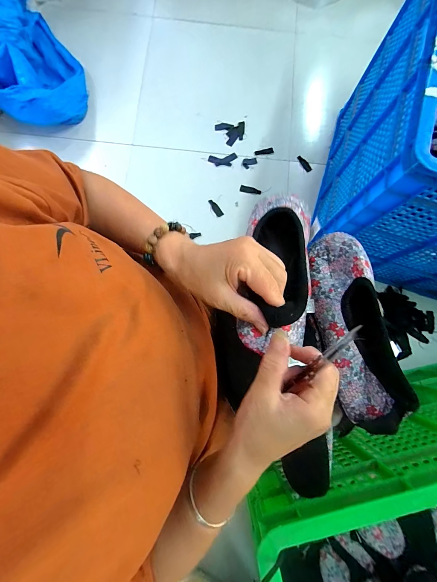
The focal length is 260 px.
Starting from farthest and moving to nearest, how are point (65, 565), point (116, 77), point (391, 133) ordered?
point (116, 77) > point (391, 133) > point (65, 565)

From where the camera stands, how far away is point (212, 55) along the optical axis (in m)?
1.062

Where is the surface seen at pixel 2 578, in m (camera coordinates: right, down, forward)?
(-0.107, 0.143, 0.128)

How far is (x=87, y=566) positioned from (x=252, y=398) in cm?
14.5

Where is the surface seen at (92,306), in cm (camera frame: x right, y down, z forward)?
(-8.9, 1.1, 18.3)

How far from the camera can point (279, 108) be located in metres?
0.990

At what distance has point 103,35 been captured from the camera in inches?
43.19

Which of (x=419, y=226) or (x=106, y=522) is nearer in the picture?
(x=106, y=522)

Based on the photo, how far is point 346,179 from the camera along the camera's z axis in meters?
0.748

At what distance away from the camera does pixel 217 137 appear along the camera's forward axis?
98.3 centimetres

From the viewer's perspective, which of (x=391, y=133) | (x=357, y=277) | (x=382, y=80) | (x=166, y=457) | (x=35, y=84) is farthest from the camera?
(x=35, y=84)

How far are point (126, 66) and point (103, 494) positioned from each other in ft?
5.018

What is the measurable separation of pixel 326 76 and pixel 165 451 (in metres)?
1.765

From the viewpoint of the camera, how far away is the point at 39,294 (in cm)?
16.0

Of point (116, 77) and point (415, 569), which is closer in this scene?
point (415, 569)

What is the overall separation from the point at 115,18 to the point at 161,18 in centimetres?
19.3

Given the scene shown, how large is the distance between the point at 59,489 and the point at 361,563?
0.833m

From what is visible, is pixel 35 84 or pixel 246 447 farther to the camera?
pixel 35 84

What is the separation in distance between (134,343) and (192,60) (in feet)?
4.329

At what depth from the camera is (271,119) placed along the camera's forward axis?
38.86 inches

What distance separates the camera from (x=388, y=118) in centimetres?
56.9

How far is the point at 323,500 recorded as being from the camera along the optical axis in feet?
1.136

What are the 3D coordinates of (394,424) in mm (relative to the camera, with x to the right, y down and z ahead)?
(212, 162, 312)
